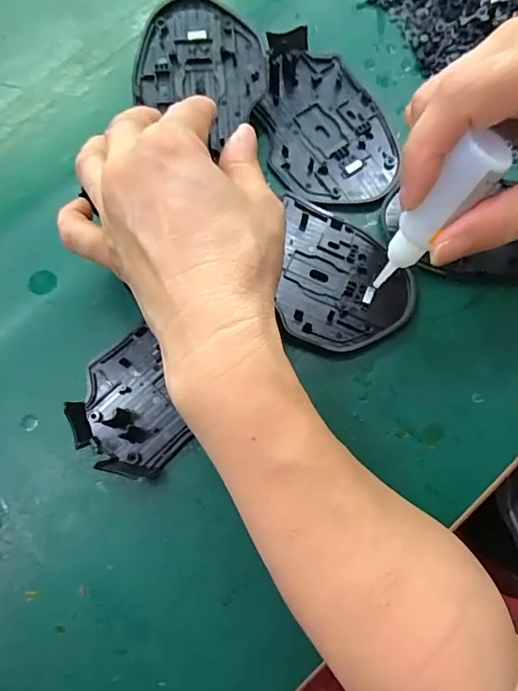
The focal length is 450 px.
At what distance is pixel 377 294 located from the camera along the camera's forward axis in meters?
0.261

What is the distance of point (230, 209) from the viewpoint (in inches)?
7.39

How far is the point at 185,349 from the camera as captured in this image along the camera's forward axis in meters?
0.178

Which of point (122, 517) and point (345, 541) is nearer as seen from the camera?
point (345, 541)

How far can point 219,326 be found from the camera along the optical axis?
172 millimetres

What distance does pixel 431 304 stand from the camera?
261mm

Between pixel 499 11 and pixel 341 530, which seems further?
pixel 499 11

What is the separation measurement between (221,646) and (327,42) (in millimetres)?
362

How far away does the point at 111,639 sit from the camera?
8.16 inches

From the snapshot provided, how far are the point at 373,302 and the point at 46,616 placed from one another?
0.237m

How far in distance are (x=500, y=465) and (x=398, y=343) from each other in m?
0.087

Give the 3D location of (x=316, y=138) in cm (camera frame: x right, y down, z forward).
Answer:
(3.6, -11.7, 29.8)

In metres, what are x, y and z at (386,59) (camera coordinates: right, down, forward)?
(0.081, -0.171, 0.319)

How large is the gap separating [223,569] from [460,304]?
0.196 meters

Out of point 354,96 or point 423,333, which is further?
point 354,96

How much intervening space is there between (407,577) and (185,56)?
30.0 centimetres

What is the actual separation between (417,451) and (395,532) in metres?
0.079

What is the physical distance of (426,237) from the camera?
0.697 ft

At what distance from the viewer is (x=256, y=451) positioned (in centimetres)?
16.6

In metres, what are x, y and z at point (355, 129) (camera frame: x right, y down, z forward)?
(0.060, -0.123, 0.301)

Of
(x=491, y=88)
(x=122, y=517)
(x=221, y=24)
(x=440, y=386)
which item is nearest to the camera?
(x=491, y=88)

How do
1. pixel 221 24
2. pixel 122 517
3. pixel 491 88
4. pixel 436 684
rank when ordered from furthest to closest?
pixel 221 24, pixel 122 517, pixel 491 88, pixel 436 684

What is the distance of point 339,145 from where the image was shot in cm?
29.4
